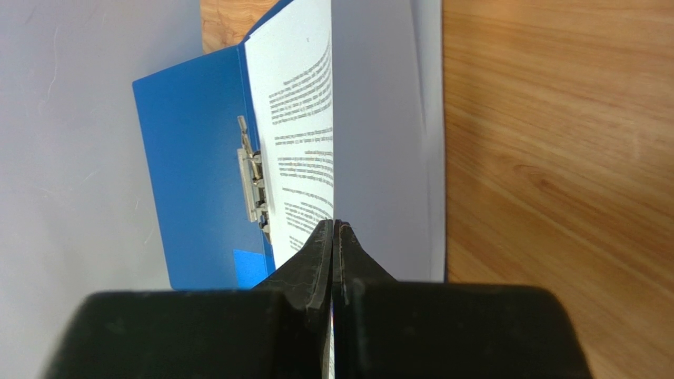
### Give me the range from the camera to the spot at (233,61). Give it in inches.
roughly 13.7 inches

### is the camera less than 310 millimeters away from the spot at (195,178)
no

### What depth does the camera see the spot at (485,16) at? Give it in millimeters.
roughly 115 millimeters

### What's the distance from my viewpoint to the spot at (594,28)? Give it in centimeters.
roughly 9.0 centimeters

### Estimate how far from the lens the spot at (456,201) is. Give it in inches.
roughly 5.6 inches

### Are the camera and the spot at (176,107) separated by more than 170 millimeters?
yes

